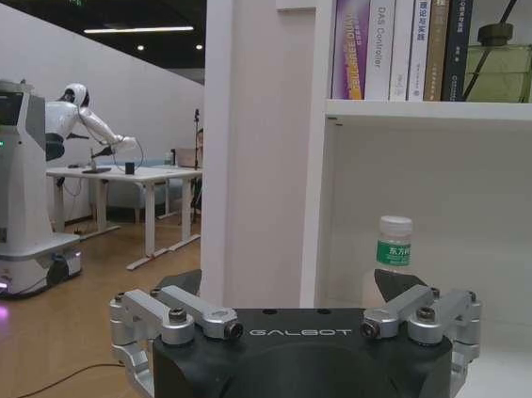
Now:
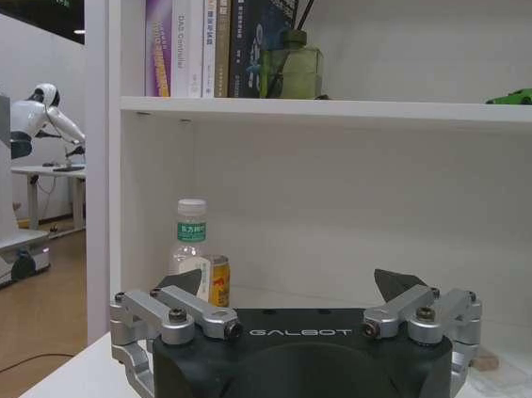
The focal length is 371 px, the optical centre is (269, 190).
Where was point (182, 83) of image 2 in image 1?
[379, 84]
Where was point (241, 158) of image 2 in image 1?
[391, 166]
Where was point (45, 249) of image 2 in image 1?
[78, 253]
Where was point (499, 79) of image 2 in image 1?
out of view
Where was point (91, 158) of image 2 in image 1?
[213, 163]
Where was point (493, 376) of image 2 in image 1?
out of view
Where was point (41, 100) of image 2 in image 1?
[72, 100]
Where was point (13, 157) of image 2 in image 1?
[48, 159]
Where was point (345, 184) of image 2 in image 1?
[514, 195]
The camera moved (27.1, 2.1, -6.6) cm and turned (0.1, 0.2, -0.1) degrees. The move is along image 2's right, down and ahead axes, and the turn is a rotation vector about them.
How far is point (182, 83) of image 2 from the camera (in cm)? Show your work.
Same point in image 1: (379, 84)
Lens distortion: small
Without the rotation = (379, 84) rotated by (-0.1, -0.2, 0.1) degrees = (378, 85)
Parallax in x = 378 - 182 = 196 px
Pixels from centre = 378 - 269 = 109 px
Depth = (focal length * move right - pixels from centre * move ahead) / parallax = (371 * 27.1 - 109 * (-6.6)) / 196 = (10054.1 - (-719.4)) / 196 = 10773.5 / 196 = 55.0 cm
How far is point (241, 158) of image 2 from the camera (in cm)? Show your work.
Same point in image 1: (391, 166)
Lens distortion: small
Without the rotation = (391, 166) rotated by (-0.1, -0.2, 0.1) degrees = (390, 167)
Parallax in x = 390 - 241 = 149 px
Pixels from centre = 390 - 269 = 121 px
Depth = (focal length * move right - pixels from centre * move ahead) / parallax = (371 * 27.1 - 121 * (-6.6)) / 149 = (10054.1 - (-798.6)) / 149 = 10852.7 / 149 = 72.8 cm
